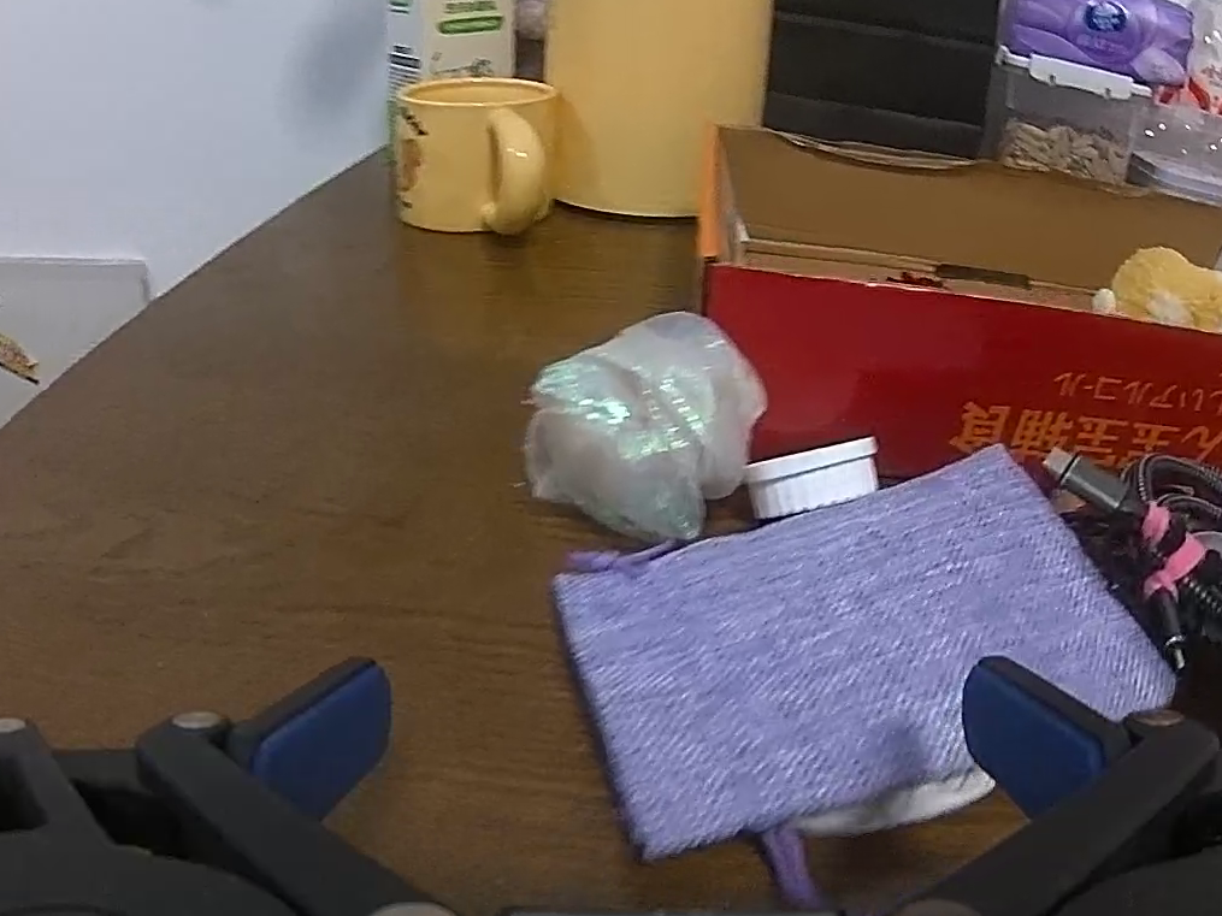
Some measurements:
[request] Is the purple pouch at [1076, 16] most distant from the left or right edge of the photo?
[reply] left
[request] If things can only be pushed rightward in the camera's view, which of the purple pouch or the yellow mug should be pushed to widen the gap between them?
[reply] the purple pouch
